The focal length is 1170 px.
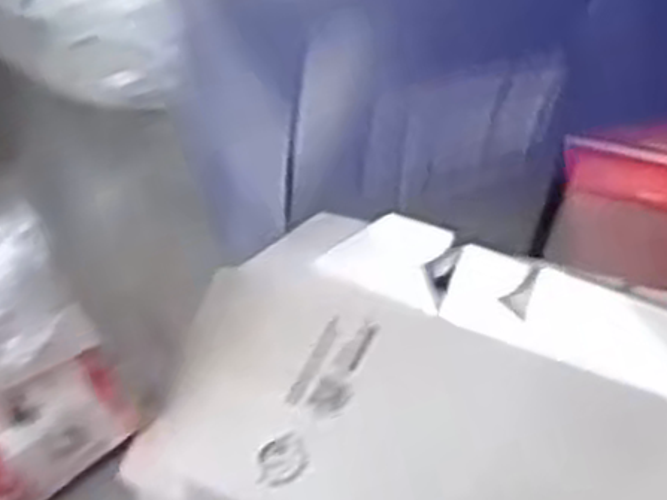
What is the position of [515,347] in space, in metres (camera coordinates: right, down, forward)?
(0.124, 0.066, 0.783)

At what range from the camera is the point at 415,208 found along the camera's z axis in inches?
33.40

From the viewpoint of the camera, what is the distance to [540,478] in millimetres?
744

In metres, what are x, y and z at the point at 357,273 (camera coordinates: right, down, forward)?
(0.018, 0.017, 0.835)

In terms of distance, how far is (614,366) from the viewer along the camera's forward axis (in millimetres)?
751

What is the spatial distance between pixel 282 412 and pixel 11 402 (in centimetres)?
17.3

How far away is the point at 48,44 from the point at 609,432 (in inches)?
23.53

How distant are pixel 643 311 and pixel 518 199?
131 mm

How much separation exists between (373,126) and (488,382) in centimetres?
21.6

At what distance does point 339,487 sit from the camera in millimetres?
770

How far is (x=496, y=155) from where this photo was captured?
842 millimetres

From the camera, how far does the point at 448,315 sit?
0.811m

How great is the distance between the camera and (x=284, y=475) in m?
0.778

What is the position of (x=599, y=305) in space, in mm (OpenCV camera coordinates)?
(179, 37, 772)

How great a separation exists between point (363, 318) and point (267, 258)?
85mm

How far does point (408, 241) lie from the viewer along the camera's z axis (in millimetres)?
838

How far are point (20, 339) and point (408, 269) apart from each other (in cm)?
27.9

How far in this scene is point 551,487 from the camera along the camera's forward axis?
738 mm
